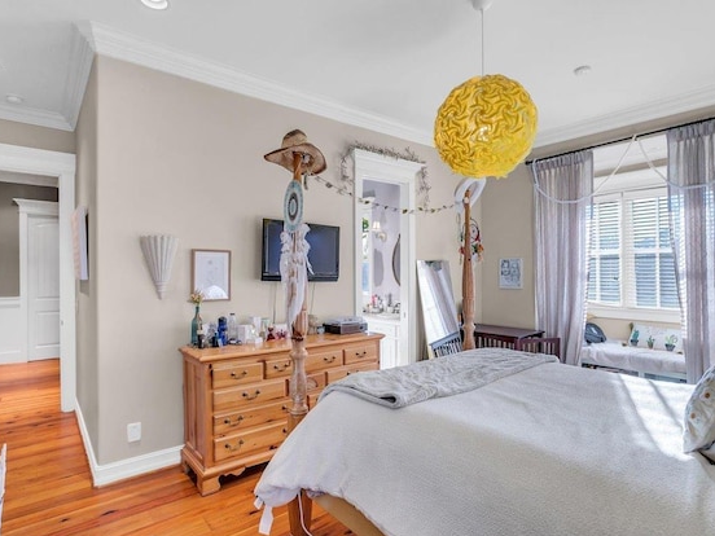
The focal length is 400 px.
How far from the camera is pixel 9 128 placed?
11.0 ft

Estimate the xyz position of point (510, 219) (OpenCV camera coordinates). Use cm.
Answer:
(177, -56, 470)

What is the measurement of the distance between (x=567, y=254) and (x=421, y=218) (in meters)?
1.52

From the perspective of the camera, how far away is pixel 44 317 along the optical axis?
5.88m

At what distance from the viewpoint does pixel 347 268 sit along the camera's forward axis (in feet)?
12.3

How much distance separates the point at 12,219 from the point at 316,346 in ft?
18.9

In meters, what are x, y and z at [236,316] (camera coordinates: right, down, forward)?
(-0.93, 0.37, 2.98)

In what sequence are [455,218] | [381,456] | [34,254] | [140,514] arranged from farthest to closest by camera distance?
[34,254] > [455,218] > [140,514] > [381,456]

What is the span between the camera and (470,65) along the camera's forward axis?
298 centimetres

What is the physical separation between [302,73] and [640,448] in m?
2.98

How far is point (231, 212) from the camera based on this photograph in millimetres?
2994

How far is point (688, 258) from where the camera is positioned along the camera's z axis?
3488mm

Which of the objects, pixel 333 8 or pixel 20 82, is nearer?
pixel 333 8

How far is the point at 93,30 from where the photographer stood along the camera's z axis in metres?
2.34

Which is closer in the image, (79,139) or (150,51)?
(150,51)

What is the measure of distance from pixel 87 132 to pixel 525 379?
3.36 meters

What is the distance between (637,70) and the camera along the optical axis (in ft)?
10.2

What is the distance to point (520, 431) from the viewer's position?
1.37 m

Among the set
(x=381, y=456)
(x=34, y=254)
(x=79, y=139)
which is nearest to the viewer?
(x=381, y=456)

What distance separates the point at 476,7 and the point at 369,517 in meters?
2.56

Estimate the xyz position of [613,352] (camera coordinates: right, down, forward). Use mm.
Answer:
(2572, 856, 4147)

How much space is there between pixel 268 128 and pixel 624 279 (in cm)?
425

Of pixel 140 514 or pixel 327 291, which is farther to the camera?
pixel 327 291
